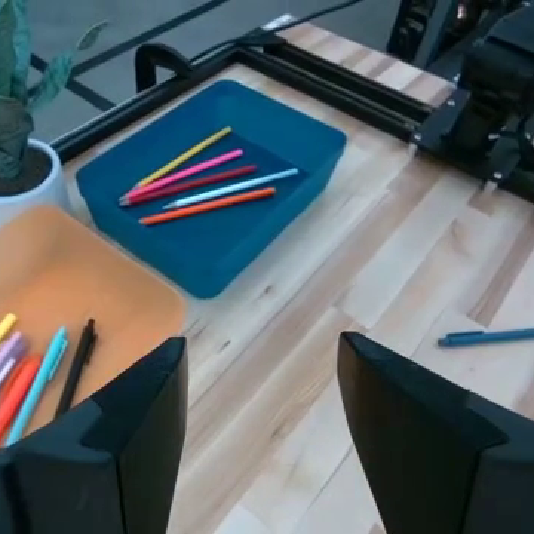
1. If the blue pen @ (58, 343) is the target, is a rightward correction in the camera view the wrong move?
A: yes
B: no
A
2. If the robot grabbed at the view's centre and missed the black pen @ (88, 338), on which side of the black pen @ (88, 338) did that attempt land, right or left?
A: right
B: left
A
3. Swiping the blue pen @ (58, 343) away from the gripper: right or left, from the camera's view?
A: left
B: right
A
